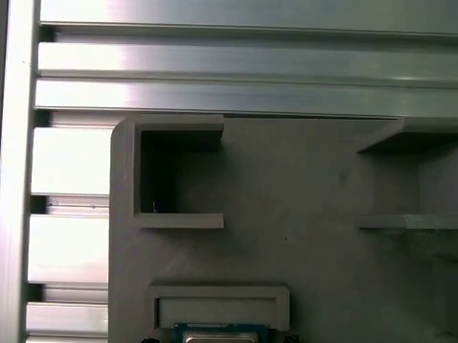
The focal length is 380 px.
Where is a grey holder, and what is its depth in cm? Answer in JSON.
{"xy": [436, 165], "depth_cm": 15.1}
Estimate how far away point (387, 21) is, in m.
0.18
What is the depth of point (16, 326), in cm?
17.1
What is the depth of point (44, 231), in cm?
17.3
